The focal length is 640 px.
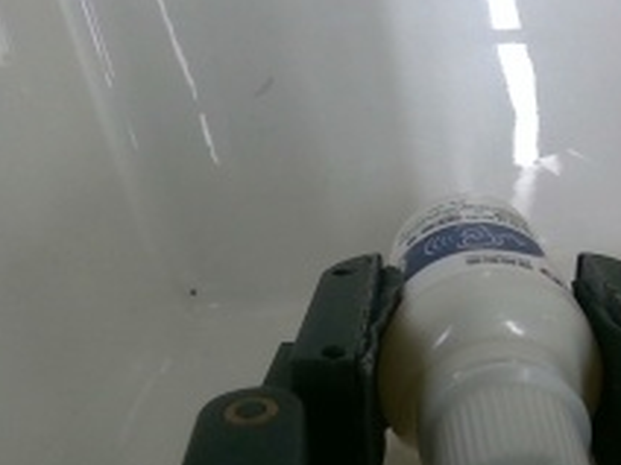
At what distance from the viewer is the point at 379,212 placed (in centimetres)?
16.6

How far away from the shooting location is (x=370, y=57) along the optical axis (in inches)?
6.18

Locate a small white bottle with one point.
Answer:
(484, 375)

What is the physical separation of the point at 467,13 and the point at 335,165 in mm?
49

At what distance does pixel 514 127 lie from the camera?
0.519 feet

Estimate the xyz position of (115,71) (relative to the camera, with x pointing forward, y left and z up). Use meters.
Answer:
(0.163, 0.044, 0.037)

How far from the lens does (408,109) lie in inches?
6.26

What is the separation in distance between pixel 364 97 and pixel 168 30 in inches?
1.88

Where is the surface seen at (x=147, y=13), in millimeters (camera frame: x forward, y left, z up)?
(159, 36, 50)

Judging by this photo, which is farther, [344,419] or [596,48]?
[596,48]

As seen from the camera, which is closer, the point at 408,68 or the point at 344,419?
the point at 344,419

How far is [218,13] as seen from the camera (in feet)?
0.517

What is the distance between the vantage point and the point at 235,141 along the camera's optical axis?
0.541 feet

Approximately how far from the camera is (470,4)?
0.152 metres

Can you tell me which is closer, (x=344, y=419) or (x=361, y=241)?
(x=344, y=419)

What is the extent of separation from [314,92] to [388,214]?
3.5 centimetres

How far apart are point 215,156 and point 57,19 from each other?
4.5 cm

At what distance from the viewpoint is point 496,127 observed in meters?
0.158
